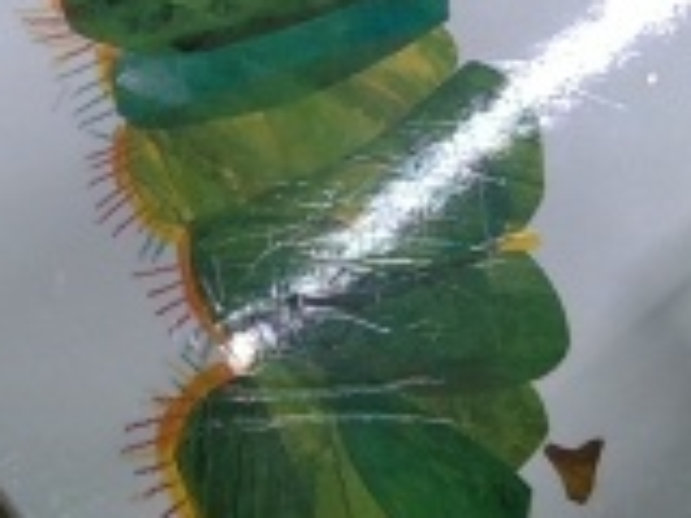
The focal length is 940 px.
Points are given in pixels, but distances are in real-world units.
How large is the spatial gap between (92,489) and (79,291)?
0.018 metres

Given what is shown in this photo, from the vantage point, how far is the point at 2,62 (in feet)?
0.276

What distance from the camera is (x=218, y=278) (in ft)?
0.282

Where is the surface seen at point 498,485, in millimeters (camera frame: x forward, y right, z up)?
(94, 14, -21)

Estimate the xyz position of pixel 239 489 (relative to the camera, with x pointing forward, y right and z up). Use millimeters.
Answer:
(83, -10, -20)

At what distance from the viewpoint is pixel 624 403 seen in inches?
3.78

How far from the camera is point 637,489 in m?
0.095

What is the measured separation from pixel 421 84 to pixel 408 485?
38mm

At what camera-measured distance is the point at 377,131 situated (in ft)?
0.304

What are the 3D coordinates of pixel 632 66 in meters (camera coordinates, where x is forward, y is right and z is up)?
(0.103, 0.029, 0.020)

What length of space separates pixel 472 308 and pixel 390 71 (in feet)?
0.080

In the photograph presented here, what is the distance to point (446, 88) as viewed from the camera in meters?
0.096

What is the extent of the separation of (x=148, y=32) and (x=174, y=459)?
0.131 feet

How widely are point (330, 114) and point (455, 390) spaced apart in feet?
0.093

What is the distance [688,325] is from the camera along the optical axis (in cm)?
10.0

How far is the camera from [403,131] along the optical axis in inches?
3.68

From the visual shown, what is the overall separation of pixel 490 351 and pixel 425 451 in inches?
0.44

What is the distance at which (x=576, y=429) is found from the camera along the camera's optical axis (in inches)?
3.70
